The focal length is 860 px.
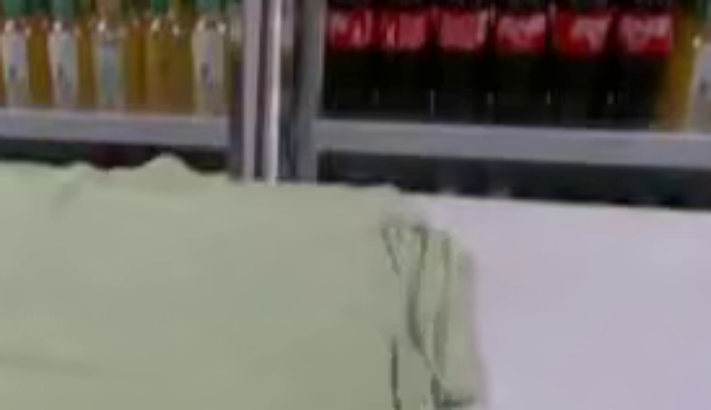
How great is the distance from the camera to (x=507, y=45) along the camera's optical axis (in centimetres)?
90.5

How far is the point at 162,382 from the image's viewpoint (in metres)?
0.346

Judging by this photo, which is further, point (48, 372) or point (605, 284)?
point (605, 284)

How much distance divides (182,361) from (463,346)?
0.403ft

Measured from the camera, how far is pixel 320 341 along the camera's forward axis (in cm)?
38.6

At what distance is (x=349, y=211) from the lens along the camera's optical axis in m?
0.515

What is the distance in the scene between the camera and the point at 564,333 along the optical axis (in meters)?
0.408

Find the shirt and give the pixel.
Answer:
[19, 333]

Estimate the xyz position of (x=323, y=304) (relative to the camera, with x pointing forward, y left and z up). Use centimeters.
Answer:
(41.5, 1.6, -4.8)

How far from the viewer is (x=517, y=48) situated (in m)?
0.903

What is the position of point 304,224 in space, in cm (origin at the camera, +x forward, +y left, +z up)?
(49.4, 3.0, -1.1)

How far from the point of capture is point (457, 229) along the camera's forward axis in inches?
19.76

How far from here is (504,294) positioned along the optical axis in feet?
1.435

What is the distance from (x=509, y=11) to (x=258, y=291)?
1.819ft

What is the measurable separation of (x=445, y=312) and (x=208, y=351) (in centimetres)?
11.5

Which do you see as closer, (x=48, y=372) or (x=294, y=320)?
(x=48, y=372)

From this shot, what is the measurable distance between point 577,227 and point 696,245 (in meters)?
0.059
